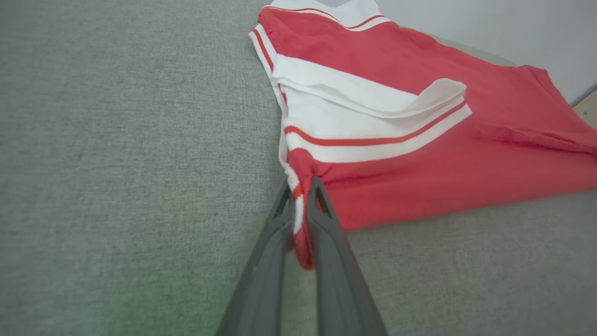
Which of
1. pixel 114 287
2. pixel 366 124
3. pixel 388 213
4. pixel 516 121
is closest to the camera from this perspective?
pixel 114 287

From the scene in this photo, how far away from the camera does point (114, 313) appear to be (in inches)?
3.20

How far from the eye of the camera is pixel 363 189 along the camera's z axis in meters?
0.134

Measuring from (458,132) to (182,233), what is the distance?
0.210 metres

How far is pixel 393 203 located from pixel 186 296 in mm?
118

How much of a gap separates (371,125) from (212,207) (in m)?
0.118

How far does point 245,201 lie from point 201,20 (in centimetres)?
17.7

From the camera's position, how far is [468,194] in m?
0.156

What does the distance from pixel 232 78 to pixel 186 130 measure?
0.054 metres

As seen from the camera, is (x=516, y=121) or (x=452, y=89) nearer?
(x=452, y=89)

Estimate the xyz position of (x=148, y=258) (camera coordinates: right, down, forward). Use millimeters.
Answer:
(-64, 34, 92)

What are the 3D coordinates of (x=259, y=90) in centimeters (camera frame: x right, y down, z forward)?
(-2.8, -6.0, 15.4)

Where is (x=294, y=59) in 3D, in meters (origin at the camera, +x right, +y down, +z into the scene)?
(-0.005, -0.095, 0.177)

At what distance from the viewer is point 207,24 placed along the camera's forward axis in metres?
0.187

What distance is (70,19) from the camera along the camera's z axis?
151 millimetres

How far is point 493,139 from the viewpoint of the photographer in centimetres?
19.9

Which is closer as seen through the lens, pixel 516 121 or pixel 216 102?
pixel 216 102

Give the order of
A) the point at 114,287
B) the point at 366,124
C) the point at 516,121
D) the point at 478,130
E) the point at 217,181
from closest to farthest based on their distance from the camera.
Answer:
the point at 114,287
the point at 217,181
the point at 366,124
the point at 478,130
the point at 516,121

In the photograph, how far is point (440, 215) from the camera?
0.146 metres

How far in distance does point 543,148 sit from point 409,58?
0.532 ft

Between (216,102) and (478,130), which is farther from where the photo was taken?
(478,130)

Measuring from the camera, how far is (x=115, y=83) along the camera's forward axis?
0.128 m

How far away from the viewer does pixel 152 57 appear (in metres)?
0.146
